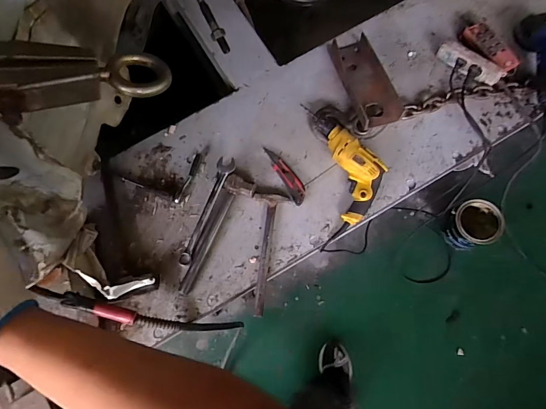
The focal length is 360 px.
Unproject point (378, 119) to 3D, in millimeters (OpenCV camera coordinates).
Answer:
(273, -222, 953)

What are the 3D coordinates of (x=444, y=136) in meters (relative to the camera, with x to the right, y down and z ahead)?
(0.461, -0.182, 0.989)

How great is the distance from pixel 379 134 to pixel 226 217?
0.470m

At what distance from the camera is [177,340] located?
1334mm

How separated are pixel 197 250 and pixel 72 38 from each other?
52.8cm

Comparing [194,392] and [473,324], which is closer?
[194,392]

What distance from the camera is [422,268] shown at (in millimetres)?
1377

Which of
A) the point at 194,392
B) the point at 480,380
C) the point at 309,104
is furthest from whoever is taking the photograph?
the point at 480,380

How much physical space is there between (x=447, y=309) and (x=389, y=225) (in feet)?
1.197

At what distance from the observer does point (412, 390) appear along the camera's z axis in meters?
1.333

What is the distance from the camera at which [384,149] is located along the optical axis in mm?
983

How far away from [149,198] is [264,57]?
506mm

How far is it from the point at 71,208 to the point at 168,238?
1.183 feet

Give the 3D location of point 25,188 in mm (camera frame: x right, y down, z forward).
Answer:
(-349, -23, 501)

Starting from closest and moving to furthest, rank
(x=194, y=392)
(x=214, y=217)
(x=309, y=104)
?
1. (x=194, y=392)
2. (x=214, y=217)
3. (x=309, y=104)

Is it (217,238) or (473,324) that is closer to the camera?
(217,238)

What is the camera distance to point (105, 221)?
936 millimetres

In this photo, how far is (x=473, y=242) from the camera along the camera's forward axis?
1246 mm

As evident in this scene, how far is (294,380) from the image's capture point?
1.317 m

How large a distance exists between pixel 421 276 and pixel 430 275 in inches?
1.34

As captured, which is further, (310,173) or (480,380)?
(480,380)

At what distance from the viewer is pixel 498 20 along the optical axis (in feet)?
3.572

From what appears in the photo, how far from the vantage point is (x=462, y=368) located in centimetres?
130.7
